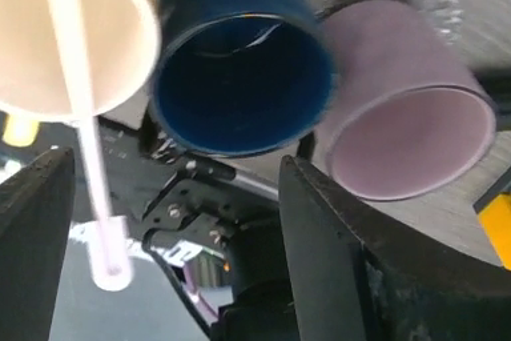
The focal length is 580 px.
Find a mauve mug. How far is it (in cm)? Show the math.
Pixel: (406, 128)
Opposite edges: (405, 4), (405, 197)
Apparent size = 197 - 4 = 193 px
True size ≈ 11.0 cm
Depth = focal length × true size / apparent size = 580 × 11.0 / 193 = 33.1 cm
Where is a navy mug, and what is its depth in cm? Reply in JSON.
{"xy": [241, 83], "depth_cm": 32.6}
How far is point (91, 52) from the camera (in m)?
0.249
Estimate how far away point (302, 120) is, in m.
0.289
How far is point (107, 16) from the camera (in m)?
0.249
